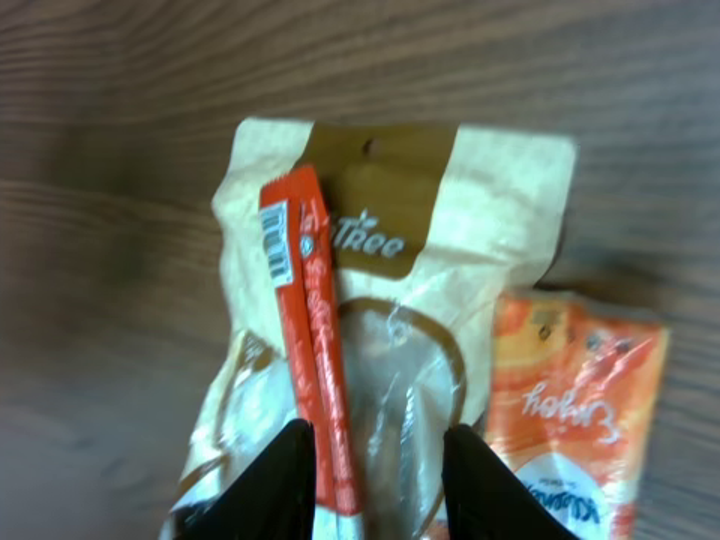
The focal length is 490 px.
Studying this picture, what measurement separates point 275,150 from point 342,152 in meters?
0.040

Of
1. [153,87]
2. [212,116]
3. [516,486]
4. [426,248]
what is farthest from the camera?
[153,87]

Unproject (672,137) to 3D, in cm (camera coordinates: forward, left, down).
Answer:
(15.1, -10.1, -4.3)

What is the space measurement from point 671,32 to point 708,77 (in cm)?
1.9

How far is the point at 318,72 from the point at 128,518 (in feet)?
0.954

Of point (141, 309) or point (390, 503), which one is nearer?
point (390, 503)

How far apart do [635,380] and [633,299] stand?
0.115 feet

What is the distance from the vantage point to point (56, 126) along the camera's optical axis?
0.323 metres

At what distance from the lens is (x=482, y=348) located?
0.180 metres

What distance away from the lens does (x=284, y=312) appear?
0.187m

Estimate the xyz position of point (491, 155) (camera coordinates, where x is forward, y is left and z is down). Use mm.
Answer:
(177, -49, -42)

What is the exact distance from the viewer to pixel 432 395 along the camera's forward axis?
7.28 inches

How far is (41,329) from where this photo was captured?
0.349 m

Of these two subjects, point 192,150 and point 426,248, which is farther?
point 192,150

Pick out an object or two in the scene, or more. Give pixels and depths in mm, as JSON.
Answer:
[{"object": "pouch", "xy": [404, 195], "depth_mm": 183}, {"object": "red stick", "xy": [302, 330], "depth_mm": 181}, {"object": "orange packet", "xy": [578, 405], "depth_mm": 143}]

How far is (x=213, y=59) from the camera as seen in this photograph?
24.9cm

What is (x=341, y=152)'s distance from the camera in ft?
0.676

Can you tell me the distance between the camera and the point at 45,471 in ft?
1.175
